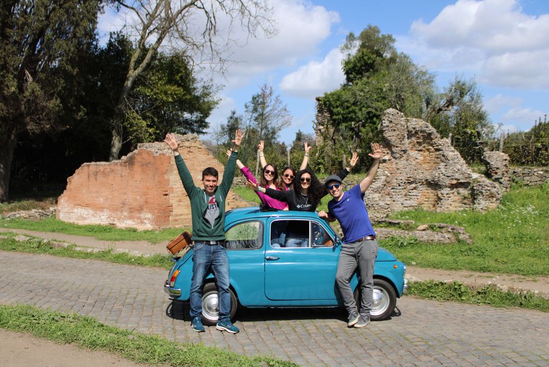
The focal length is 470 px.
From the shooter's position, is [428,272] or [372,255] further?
[428,272]

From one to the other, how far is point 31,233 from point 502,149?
2030 centimetres

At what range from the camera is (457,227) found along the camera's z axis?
12062 millimetres

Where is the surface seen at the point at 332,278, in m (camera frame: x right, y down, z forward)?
(0.77, 1.28, 6.25)

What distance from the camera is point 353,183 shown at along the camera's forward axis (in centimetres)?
2305

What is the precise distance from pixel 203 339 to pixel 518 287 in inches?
212

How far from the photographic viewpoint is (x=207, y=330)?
604 cm

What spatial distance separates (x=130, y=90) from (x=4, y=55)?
748 cm

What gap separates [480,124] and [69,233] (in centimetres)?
2568

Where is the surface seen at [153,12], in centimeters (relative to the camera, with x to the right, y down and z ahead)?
(-674, -953, 2608)

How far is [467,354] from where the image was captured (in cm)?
516

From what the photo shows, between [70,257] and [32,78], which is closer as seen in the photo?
[70,257]

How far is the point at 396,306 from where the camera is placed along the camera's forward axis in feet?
24.0

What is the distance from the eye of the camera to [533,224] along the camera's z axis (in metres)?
13.1

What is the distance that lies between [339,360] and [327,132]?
3192cm

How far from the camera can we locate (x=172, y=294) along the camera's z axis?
20.3 ft

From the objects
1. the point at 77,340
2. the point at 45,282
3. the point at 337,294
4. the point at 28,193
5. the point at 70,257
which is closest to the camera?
the point at 77,340

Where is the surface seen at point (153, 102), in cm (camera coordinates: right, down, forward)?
(-711, -476, 2736)

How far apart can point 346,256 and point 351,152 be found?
26330 mm

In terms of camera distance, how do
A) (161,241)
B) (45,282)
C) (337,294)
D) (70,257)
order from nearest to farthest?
(337,294)
(45,282)
(70,257)
(161,241)

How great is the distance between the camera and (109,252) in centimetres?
1167

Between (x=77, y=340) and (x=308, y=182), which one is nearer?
(x=77, y=340)

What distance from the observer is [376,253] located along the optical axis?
6238 millimetres
